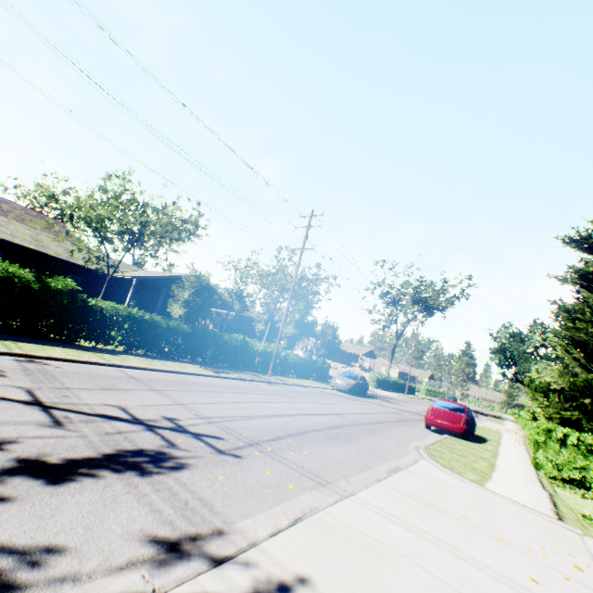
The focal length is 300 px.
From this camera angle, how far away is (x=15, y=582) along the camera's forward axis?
6.67 feet

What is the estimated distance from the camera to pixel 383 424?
503 inches

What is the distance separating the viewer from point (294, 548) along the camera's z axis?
10.2 ft

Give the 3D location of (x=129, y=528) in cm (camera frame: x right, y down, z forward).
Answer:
(-159, 220, 282)

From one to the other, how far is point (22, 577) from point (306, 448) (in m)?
5.24

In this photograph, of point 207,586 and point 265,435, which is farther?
point 265,435

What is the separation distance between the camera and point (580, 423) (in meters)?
12.1

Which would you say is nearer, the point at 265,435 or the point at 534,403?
the point at 265,435

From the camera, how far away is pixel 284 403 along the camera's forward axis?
38.3 ft

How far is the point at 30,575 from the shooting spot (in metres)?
2.11

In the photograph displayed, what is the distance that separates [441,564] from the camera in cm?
346

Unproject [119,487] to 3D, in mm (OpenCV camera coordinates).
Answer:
(-2045, 2206, 3418)

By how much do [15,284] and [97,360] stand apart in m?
4.22

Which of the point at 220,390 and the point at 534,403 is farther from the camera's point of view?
the point at 534,403

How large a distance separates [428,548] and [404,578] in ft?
3.07

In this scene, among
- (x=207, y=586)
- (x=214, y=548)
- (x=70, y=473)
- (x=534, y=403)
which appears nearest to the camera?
(x=207, y=586)

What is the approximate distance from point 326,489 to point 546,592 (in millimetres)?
2816

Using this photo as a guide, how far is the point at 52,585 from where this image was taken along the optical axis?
2.08 meters

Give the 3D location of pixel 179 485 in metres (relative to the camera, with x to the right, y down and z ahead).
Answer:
(-1.50, 2.42, 3.79)

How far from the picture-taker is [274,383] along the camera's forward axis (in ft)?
57.2

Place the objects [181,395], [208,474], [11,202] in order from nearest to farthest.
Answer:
[208,474]
[181,395]
[11,202]

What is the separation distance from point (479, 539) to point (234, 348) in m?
16.4

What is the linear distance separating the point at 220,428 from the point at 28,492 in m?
3.83
